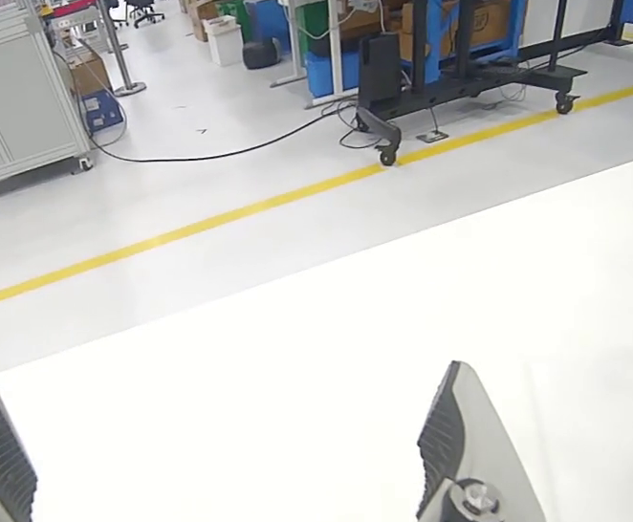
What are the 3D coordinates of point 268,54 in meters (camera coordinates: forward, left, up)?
(3.910, 0.395, 1.621)

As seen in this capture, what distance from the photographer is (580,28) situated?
3.265m

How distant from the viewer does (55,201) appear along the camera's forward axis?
2.471 m

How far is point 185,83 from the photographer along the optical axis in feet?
13.057

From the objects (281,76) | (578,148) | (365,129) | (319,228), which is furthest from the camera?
(281,76)

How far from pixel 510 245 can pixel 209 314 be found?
33.4 centimetres

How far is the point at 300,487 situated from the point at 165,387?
0.550 ft

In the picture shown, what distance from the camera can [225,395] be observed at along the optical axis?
403mm

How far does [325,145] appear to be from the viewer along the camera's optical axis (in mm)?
2555

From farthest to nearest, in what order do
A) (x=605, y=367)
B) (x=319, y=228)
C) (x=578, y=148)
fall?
1. (x=578, y=148)
2. (x=319, y=228)
3. (x=605, y=367)

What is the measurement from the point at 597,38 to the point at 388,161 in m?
1.941

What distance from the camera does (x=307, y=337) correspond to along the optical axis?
46.0 centimetres

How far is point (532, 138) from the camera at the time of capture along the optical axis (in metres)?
2.350

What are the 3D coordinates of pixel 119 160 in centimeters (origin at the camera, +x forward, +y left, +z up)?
(283.0, 122.4, 64.5)

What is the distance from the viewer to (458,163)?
222.7cm

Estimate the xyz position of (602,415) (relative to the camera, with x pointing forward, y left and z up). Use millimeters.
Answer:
(364, -214, -116)

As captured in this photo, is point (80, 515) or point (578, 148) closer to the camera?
point (80, 515)

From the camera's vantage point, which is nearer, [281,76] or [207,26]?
[281,76]

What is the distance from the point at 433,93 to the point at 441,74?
1.201ft

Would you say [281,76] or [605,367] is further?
[281,76]

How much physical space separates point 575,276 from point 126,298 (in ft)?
4.981

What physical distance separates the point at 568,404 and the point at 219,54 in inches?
176.43

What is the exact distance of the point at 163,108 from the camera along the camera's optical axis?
11.590 ft
